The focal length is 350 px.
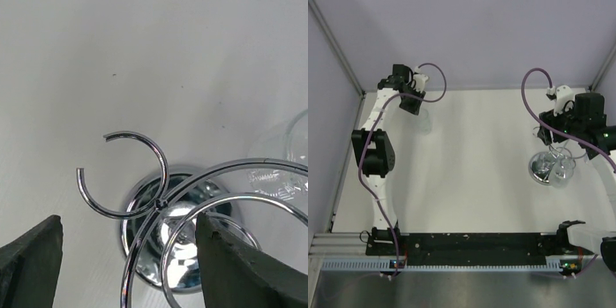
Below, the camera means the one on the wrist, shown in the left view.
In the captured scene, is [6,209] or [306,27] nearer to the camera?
[6,209]

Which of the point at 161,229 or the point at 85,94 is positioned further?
the point at 85,94

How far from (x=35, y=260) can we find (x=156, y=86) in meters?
0.342

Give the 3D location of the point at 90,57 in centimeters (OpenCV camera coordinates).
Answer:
(-7.7, -11.5, 42.1)

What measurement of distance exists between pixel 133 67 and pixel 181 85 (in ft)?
0.201

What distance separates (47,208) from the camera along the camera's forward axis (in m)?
0.401

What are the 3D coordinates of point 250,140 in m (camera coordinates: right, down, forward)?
(0.115, -0.015, 0.423)

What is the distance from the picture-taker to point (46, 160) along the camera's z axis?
406 mm

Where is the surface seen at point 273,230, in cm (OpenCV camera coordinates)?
(14.3, 9.1, 41.4)

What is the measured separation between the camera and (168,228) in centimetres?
38.7

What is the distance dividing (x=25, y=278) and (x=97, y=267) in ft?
1.056

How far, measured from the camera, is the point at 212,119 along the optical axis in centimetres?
42.2

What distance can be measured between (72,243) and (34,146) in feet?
0.410

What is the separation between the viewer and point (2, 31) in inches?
16.43

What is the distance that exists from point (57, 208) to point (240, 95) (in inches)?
10.11

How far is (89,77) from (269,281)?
1.228 feet

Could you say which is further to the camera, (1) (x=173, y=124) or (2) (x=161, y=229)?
(1) (x=173, y=124)

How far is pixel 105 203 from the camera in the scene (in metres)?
0.405

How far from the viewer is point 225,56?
0.431m

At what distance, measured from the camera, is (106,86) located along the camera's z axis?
41.8 cm

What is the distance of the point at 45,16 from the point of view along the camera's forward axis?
16.63 inches
